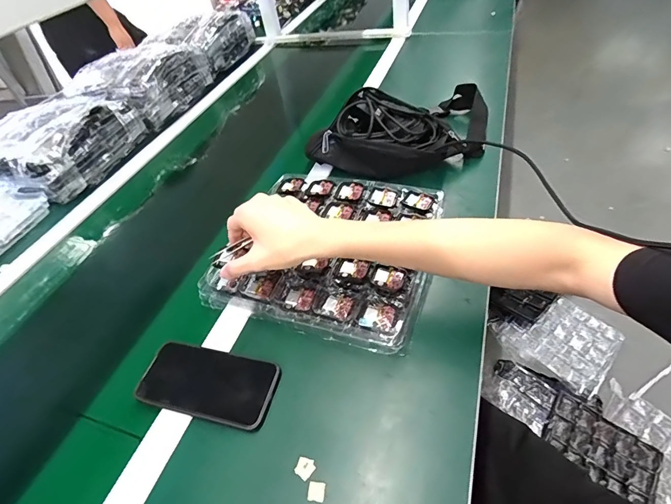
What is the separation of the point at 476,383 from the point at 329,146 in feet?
1.554

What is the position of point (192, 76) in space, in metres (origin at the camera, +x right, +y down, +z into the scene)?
(-0.394, -0.481, 1.042)

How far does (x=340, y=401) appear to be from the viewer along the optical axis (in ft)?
1.373

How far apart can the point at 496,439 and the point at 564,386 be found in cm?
61.1

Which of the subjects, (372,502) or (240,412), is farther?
(240,412)

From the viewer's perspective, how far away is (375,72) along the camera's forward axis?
1.375 metres

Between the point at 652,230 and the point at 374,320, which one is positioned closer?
the point at 374,320

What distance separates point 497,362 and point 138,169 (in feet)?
3.710

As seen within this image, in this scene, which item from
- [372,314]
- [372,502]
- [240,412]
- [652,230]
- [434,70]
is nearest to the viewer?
[372,502]

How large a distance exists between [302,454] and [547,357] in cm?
96.2

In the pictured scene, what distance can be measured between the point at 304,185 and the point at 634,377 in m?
1.060

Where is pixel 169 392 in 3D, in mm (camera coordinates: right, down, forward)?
(-188, 159, 428)

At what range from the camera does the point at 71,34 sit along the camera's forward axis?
1707mm

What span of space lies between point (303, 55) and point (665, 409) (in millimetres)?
1517

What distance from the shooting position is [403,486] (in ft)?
1.171

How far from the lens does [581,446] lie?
2.893ft

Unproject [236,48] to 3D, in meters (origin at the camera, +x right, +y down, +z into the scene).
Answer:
(-0.317, -0.655, 1.218)

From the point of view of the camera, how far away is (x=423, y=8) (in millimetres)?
1615

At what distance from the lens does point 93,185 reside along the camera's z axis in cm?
80.6

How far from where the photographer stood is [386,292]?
18.21 inches

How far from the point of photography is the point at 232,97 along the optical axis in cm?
121.3

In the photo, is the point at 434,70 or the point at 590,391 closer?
the point at 590,391

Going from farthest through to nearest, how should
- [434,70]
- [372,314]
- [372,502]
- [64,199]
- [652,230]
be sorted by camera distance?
[652,230] > [434,70] > [64,199] > [372,314] > [372,502]
